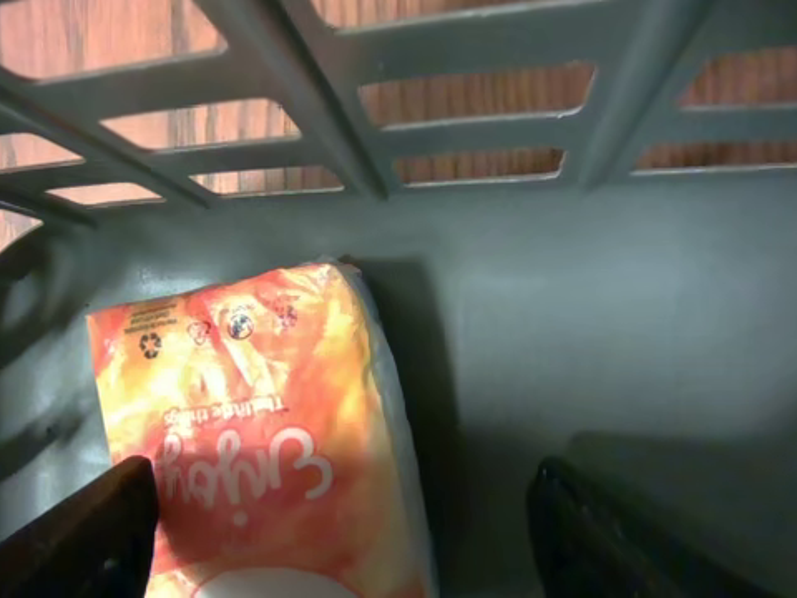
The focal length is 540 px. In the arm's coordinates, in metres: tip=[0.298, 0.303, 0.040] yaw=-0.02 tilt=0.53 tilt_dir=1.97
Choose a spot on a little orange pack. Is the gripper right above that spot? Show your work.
Little orange pack: pixel (246, 372)
Where the gripper would land: (333, 491)
Offset right in the picture ≈ -0.012 m
Offset up in the picture ≈ 0.022 m
Picture right, in the arm's axes = (cos(yaw), sin(yaw)) = (cos(-0.02), sin(-0.02)) = (1.000, -0.020)
Picture up, in the arm's axes = (-sin(yaw), cos(yaw)) = (0.020, 1.000)
Move = offset right × picture right + offset up × picture up = -0.012 × (1.000, -0.020) + 0.022 × (0.020, 1.000) = (-0.012, 0.022) m
New position = tip + move = (0.298, 0.303) + (-0.012, 0.022) = (0.286, 0.325) m
Length of the move = √((-0.012)² + 0.022²) = 0.025 m
Lined up (within 0.02 m)? 0.025 ≥ 0.02, so no
